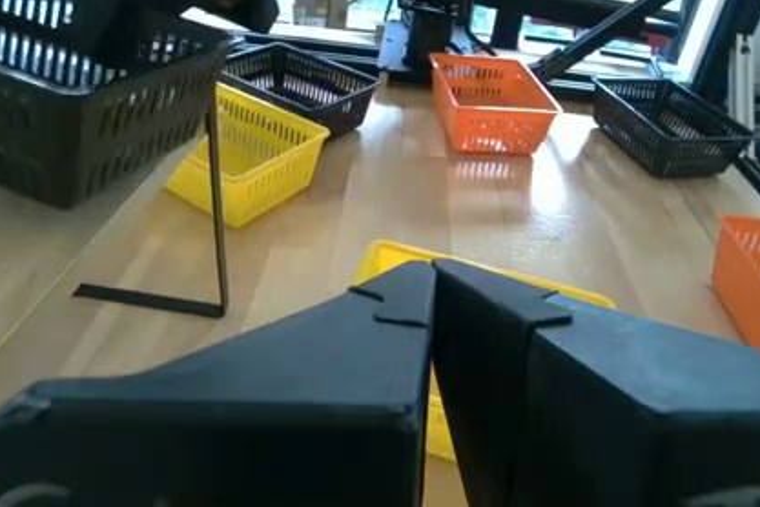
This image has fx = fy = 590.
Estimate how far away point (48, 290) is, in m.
0.200
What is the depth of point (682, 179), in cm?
64.9
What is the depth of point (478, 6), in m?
1.222
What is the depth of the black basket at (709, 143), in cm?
65.4
